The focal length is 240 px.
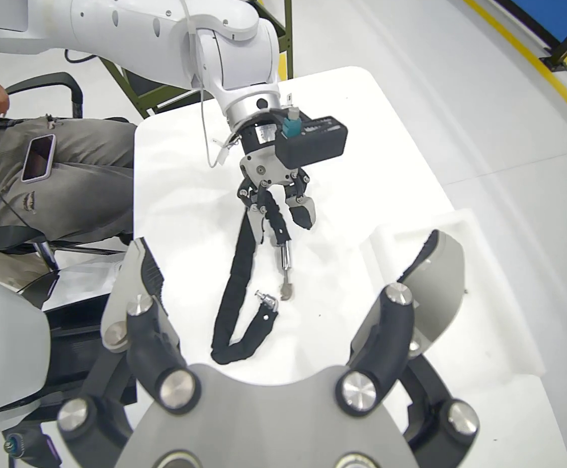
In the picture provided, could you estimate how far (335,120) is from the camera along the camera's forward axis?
0.235 metres

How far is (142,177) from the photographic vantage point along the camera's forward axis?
504 mm

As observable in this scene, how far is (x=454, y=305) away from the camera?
7.7 centimetres

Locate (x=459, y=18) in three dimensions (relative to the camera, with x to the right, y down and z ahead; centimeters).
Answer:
(128.6, -156.5, 157.2)

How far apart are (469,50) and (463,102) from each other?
1.747ft

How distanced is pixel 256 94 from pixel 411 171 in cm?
34.3

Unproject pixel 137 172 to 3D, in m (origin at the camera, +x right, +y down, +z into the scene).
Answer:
(-0.328, -0.136, 0.511)

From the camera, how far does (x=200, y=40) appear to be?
0.792 feet

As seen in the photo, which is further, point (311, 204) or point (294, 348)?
point (294, 348)

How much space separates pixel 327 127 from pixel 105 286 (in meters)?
0.791

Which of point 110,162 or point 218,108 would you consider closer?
point 218,108

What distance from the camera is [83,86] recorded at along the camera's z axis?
1551 millimetres

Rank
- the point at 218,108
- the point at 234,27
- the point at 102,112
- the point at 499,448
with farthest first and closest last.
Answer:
the point at 102,112, the point at 218,108, the point at 499,448, the point at 234,27

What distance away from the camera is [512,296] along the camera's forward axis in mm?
334

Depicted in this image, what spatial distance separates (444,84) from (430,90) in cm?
10.4

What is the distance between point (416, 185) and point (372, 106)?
21.8 centimetres

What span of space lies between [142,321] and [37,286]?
101.6 cm

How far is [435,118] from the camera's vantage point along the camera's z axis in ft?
4.185

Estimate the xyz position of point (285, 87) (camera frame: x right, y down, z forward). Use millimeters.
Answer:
(0, -360, 572)

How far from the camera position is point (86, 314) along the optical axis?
0.686 meters

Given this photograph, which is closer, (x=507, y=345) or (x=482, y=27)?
(x=507, y=345)

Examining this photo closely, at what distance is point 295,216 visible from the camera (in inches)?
13.57

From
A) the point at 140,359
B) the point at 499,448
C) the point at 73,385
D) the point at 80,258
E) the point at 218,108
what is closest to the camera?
the point at 140,359
